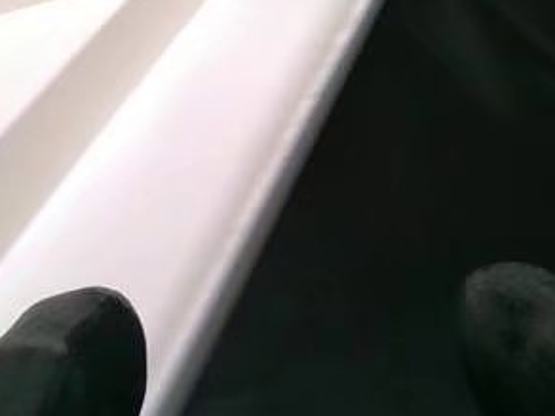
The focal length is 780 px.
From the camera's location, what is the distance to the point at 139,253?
173 mm

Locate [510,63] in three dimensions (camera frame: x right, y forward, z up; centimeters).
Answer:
(8.1, 27.8, 5.0)

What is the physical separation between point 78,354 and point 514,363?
46 millimetres

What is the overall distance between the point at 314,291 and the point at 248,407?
0.117 feet

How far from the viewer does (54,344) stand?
7.5 centimetres

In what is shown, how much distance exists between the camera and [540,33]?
294 mm

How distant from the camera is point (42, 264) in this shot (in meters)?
0.17

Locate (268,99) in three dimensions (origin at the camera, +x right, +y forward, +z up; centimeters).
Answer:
(-0.3, 20.8, 2.9)

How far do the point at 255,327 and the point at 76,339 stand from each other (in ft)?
0.32

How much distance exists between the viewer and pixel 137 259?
17.2 cm

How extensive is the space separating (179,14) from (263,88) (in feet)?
0.11

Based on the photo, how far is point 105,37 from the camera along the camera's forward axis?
0.19 meters

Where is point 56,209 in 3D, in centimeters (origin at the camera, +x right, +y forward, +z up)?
(-5.2, 17.8, -0.1)

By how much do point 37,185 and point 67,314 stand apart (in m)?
0.10

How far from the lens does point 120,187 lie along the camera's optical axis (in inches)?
7.31

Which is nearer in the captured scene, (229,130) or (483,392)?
(483,392)

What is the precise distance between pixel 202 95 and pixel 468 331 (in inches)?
4.89

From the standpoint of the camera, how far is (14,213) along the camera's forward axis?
6.73 inches

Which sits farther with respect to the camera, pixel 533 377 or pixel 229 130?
pixel 229 130

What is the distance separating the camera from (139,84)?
0.20 m
